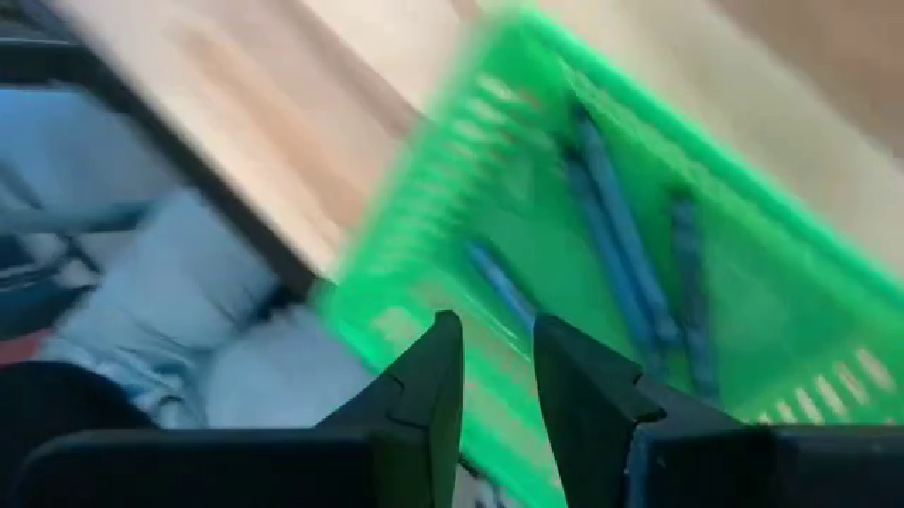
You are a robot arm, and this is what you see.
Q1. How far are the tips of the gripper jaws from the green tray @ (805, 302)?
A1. Approximately 109 mm

